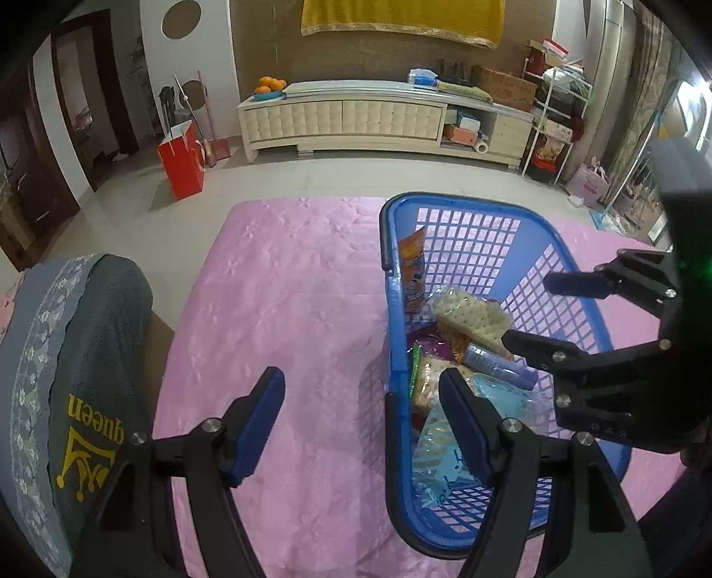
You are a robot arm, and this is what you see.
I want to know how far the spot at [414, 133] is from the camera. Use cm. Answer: Approximately 133.3 cm.
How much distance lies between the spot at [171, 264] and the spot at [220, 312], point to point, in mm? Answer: Around 927 mm.
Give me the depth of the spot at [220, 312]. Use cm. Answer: Roughly 30.7 cm from the viewpoint.
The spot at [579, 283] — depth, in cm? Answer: 13.9 cm, roughly.
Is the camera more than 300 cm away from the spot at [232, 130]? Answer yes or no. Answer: no
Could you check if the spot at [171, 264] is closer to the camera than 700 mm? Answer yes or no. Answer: no
